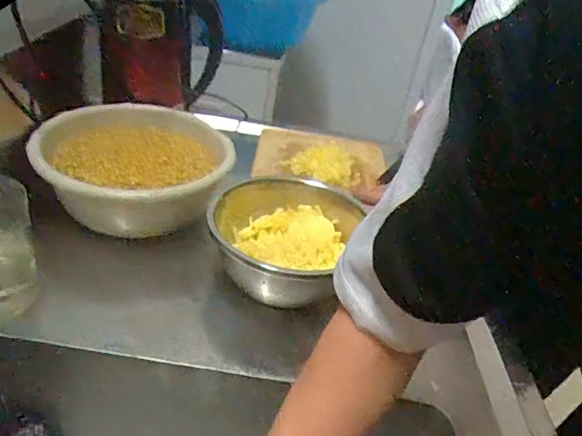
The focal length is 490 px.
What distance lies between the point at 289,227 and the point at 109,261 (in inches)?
9.60

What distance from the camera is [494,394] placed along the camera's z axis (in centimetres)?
48.6

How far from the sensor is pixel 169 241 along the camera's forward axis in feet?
2.200

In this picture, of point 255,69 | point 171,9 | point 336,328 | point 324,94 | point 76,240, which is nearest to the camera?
point 336,328

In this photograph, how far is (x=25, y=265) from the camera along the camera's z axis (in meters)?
0.551

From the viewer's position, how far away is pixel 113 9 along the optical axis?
724mm

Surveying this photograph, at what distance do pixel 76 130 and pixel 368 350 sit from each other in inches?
21.44

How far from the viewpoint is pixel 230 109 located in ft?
3.300

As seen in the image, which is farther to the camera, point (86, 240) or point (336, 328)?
point (86, 240)

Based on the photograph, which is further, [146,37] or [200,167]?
[146,37]

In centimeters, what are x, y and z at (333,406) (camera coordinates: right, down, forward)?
(3.2, 14.6, 38.2)

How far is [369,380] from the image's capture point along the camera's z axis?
38.3 cm

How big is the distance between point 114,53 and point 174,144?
25.2 cm

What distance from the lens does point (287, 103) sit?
52.71 inches

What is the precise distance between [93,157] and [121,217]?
0.426 ft

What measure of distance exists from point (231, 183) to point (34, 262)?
0.854ft

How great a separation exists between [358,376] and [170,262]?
348 millimetres

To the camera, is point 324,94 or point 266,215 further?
point 324,94

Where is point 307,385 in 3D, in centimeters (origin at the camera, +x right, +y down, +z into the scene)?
(1.3, 13.4, 39.4)

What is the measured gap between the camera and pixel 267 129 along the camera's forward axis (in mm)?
996

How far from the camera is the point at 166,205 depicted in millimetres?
613

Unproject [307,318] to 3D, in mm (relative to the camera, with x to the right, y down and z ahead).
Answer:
(19, 120, 589)

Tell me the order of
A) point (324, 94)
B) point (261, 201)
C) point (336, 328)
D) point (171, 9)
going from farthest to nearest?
point (324, 94) > point (171, 9) > point (261, 201) > point (336, 328)
